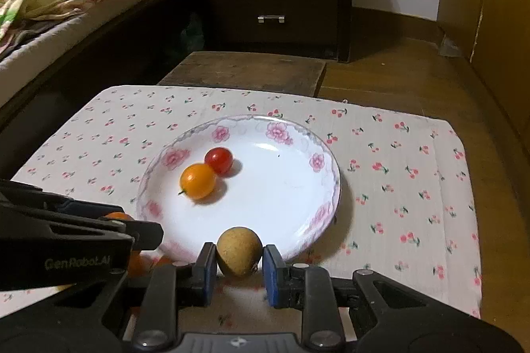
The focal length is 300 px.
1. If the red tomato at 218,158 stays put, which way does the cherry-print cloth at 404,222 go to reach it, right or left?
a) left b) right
a
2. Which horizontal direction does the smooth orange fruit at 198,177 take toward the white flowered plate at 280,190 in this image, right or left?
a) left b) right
b
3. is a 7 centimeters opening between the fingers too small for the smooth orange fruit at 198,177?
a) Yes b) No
b
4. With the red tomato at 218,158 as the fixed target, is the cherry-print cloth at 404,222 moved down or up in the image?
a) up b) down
a
